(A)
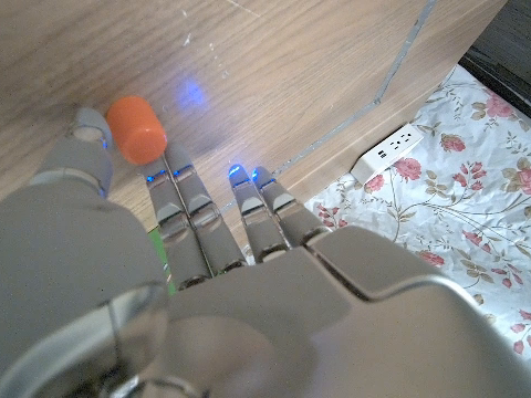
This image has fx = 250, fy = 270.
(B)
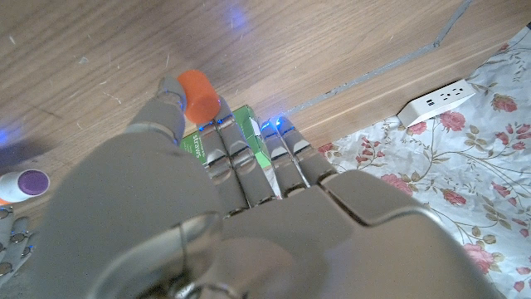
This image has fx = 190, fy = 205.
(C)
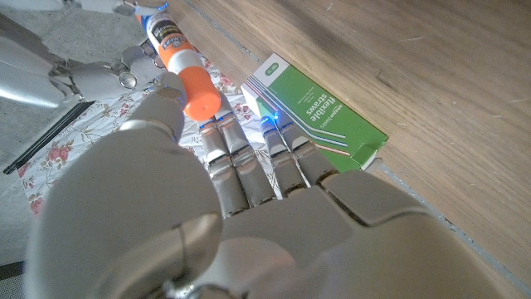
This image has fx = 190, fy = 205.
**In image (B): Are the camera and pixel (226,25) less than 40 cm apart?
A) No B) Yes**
B) Yes

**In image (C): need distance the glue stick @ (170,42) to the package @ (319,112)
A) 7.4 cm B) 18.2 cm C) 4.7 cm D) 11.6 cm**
B) 18.2 cm

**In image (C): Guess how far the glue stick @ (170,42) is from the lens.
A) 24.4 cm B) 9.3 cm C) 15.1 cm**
C) 15.1 cm

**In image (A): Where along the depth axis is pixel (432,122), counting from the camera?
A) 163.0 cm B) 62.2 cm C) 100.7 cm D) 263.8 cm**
B) 62.2 cm

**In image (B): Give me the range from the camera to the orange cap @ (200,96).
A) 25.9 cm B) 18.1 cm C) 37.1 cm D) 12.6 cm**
D) 12.6 cm

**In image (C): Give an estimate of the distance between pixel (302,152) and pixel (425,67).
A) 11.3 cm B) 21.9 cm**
A) 11.3 cm

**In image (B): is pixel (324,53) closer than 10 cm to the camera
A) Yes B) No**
B) No

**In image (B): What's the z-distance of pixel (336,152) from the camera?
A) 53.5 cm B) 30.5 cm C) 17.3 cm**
A) 53.5 cm

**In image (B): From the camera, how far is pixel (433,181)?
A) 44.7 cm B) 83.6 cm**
A) 44.7 cm

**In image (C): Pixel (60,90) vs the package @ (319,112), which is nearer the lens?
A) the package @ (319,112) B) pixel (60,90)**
B) pixel (60,90)

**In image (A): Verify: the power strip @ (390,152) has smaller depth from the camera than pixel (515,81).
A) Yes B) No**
A) Yes

